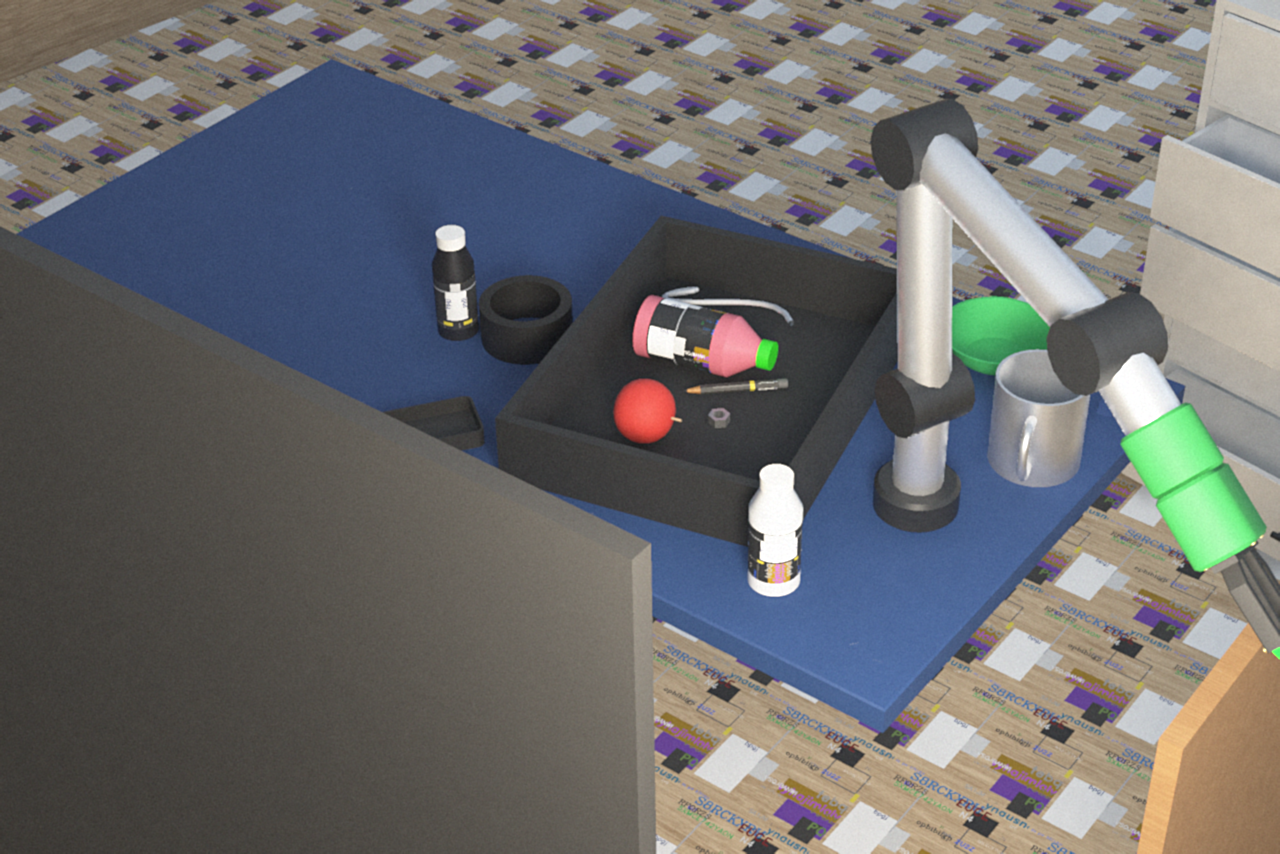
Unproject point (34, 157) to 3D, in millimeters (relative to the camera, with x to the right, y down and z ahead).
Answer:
(-1257, -559, 4377)

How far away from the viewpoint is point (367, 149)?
2607 millimetres

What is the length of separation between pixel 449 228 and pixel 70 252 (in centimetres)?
49.9

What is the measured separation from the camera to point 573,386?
2.188 metres

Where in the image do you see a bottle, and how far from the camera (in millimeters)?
(775, 533), 1904 millimeters

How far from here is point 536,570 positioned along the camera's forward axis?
140.9cm

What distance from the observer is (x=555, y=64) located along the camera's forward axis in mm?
4659

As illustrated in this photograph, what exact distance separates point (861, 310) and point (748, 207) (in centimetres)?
192.0

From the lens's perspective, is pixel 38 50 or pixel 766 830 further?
pixel 38 50

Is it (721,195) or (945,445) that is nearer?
(945,445)

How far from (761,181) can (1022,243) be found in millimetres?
2574

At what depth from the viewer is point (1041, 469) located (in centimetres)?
205.6

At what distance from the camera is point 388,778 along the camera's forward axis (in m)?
1.685

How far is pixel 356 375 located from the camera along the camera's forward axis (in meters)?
2.235

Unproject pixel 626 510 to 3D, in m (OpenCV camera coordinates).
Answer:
(-0.013, 0.081, 2.046)

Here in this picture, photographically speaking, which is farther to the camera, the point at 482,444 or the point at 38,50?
the point at 38,50

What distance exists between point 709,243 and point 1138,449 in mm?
789

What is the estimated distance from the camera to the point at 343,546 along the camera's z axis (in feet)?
5.077
